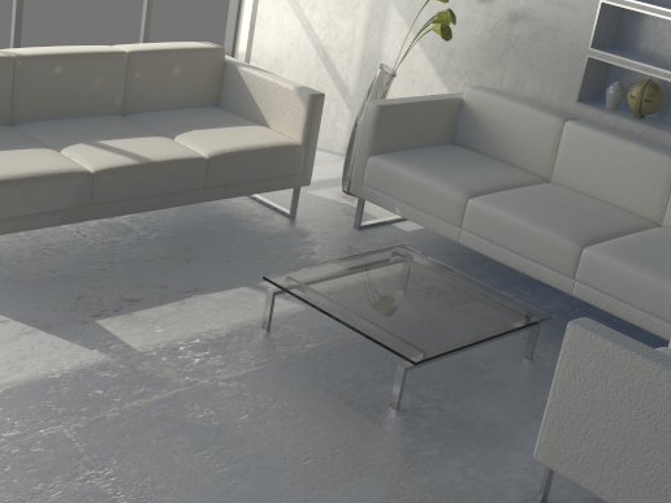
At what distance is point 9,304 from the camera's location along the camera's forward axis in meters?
4.00

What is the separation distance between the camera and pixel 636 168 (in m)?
4.92

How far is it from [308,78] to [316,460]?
3503 mm

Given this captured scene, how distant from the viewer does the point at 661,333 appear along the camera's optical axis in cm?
429

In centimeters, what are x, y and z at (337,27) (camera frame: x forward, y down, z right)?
(630, -123, 1)

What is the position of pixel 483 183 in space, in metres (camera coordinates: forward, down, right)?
(4.98, -0.29, 0.63)

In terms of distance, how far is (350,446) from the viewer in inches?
138

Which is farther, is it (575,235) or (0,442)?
(575,235)

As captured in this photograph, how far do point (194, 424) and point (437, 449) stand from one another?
0.75 metres

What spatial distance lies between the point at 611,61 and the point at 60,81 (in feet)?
7.95

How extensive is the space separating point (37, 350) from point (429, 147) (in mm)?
2338

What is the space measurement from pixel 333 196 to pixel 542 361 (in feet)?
5.65

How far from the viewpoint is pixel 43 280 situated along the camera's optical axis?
4.23 m

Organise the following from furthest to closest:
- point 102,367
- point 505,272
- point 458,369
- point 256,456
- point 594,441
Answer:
point 505,272 > point 458,369 > point 102,367 > point 256,456 > point 594,441

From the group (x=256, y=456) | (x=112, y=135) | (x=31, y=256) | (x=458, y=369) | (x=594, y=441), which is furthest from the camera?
(x=112, y=135)

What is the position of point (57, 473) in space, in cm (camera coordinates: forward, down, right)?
(311, 60, -75)

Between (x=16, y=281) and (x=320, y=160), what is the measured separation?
2.38 m

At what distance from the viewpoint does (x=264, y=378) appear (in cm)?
381

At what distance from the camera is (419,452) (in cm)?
354

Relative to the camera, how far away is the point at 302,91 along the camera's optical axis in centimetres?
512

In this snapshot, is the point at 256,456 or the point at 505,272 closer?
the point at 256,456

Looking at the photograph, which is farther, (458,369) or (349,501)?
(458,369)

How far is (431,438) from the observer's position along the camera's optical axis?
3632mm
